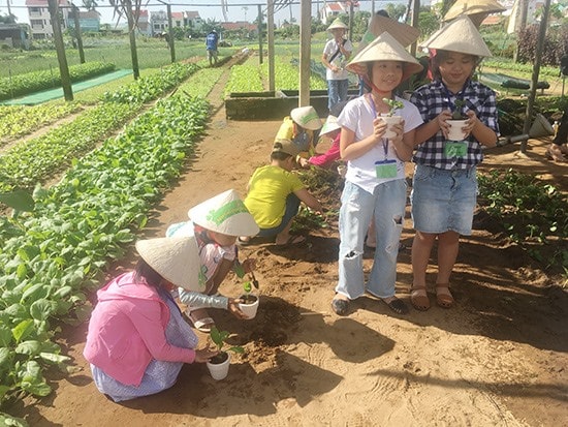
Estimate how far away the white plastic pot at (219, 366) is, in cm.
280.3
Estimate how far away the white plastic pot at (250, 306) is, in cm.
306.1
